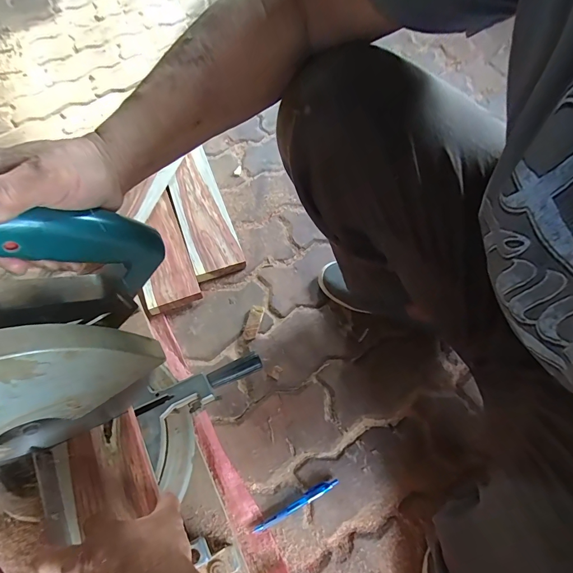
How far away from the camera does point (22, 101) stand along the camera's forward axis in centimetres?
94.6

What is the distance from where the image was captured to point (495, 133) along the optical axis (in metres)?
0.355

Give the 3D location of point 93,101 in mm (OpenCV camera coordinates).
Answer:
(-507, -475, 940)

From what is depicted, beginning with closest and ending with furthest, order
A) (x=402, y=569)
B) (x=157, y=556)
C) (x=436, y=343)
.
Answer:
(x=157, y=556)
(x=402, y=569)
(x=436, y=343)

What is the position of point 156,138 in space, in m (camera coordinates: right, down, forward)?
(-0.111, -0.123, 0.308)

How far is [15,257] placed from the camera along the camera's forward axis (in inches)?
10.45

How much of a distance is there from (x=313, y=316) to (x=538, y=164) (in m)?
0.451

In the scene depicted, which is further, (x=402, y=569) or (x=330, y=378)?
(x=330, y=378)

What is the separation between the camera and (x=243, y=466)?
1.690 ft

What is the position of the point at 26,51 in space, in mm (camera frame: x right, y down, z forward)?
(-749, -666, 1031)

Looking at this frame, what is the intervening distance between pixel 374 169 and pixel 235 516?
482mm

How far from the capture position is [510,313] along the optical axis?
30.1 centimetres

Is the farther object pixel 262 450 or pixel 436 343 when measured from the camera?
pixel 436 343

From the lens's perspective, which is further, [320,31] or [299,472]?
[299,472]

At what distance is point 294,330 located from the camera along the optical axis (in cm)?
64.4

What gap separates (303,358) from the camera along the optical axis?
61.7cm

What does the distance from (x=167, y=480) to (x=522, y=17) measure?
1.770 feet

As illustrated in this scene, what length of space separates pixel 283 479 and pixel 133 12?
136.8 cm

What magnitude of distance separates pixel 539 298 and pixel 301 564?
1.467 feet

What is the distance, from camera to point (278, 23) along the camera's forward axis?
0.323 m

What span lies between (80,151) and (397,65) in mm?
274

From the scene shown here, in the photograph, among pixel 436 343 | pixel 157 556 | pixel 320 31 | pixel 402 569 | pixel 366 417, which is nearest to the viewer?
pixel 157 556

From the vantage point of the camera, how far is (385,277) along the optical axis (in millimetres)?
525
